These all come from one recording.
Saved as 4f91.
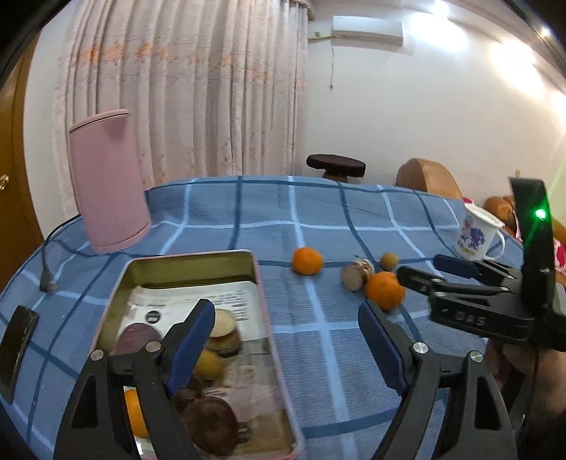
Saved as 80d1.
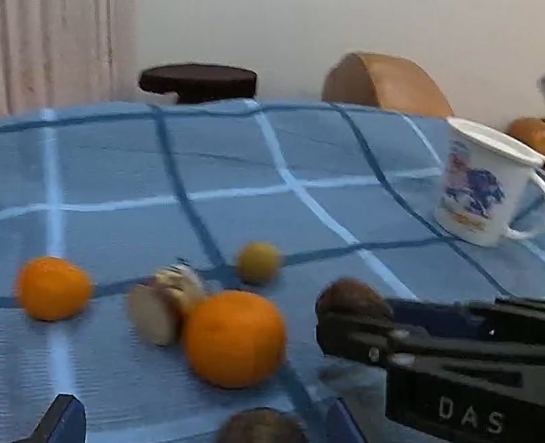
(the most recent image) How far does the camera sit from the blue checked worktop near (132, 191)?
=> 33.3 centimetres.
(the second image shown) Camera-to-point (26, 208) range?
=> 28.8 centimetres.
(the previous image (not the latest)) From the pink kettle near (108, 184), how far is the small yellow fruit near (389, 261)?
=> 43.9 centimetres.
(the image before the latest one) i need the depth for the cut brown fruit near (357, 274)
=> 24.3 centimetres.
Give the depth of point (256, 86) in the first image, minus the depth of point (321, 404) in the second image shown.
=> 121.3 centimetres.
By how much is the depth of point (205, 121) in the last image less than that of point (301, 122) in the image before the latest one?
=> 183.4 centimetres.
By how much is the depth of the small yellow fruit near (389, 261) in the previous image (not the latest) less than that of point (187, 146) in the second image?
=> 9.7 centimetres.
